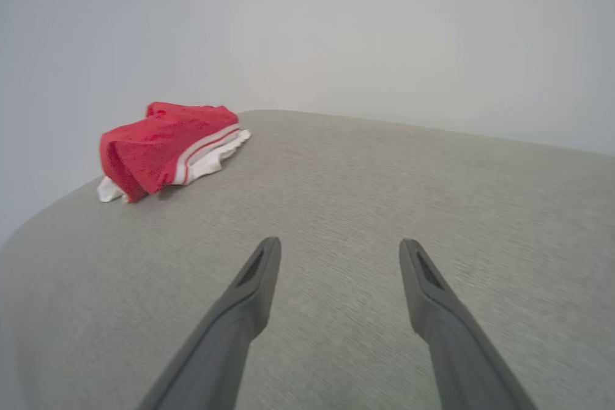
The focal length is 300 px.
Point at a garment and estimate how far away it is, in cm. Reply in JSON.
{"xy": [161, 150], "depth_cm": 35.2}
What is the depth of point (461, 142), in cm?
34.9
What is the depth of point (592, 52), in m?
0.388
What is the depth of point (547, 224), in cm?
22.7
